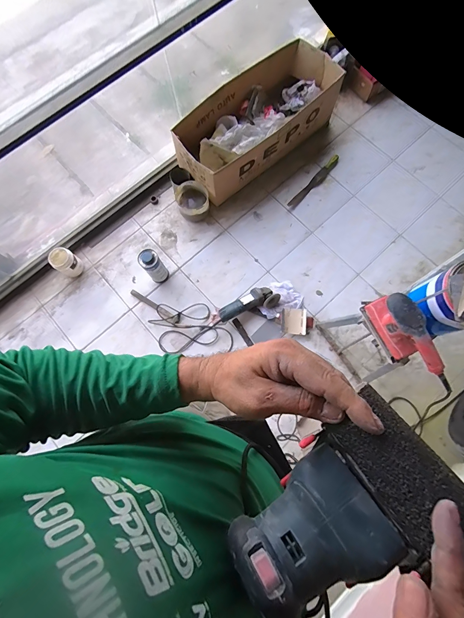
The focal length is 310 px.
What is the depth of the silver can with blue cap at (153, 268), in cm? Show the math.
Edge pixels: (141, 251), (166, 280)
True span ≈ 18.4 cm
Span in the image = √((166 - 141)² + (280 - 251)²) = 38 px
Depth = focal length × true span / span in the image = 310 × 18.4 / 38 = 150.1 cm
